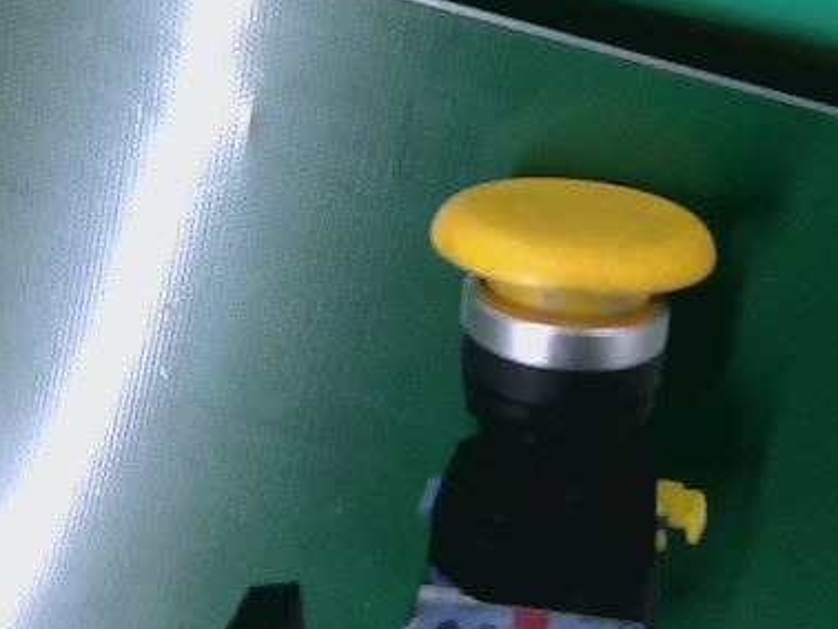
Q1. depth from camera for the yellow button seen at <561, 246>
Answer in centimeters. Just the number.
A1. 13.1

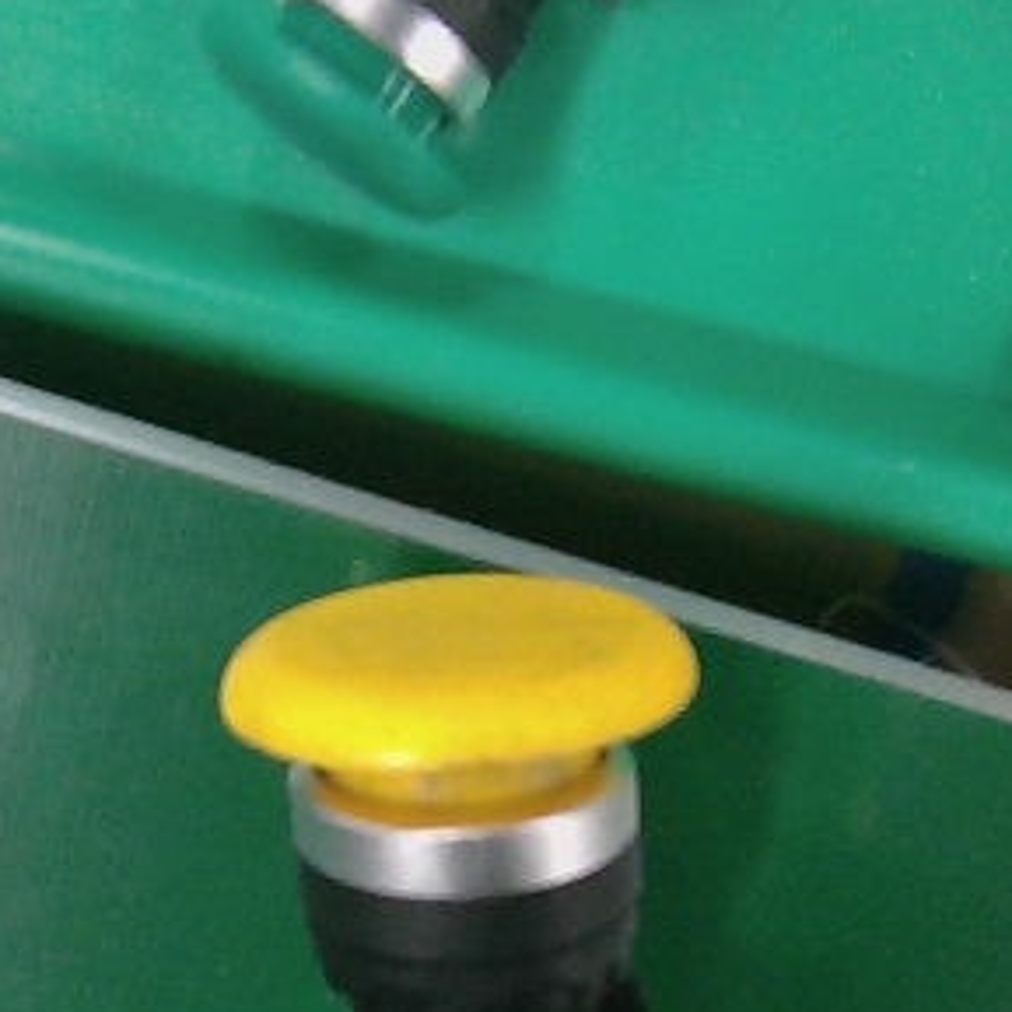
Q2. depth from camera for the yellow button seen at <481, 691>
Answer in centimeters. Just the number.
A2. 13.2

